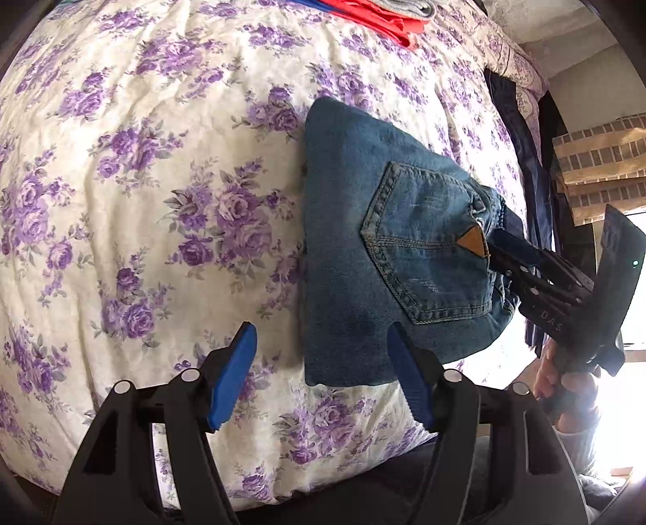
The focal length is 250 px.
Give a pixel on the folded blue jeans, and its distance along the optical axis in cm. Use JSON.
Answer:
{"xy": [396, 259], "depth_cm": 13.7}

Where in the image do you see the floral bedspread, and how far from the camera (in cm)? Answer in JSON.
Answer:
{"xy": [162, 202], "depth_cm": 12.3}

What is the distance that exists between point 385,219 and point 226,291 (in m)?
0.102

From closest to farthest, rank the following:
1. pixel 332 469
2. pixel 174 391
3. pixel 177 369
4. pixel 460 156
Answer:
pixel 174 391 < pixel 177 369 < pixel 332 469 < pixel 460 156

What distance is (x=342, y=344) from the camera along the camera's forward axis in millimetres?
127

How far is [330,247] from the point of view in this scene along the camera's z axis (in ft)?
0.427

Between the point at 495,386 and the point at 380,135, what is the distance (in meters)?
0.390

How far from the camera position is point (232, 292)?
140 millimetres

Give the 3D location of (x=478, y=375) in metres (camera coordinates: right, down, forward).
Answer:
(0.207, 0.145, 0.256)

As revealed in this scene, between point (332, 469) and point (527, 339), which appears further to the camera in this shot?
point (527, 339)

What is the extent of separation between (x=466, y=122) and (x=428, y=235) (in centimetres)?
29.1

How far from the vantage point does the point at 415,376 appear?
0.262ft

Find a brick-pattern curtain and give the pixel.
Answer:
(597,177)

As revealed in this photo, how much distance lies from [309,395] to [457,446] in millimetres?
124

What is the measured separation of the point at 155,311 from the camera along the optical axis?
0.388 feet

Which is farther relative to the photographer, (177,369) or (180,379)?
(177,369)

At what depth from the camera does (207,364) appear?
0.082 metres

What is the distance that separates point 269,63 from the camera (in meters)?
0.154

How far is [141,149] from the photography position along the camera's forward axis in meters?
0.114

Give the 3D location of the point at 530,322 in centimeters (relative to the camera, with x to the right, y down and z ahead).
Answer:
(41.0, 11.2, 34.8)
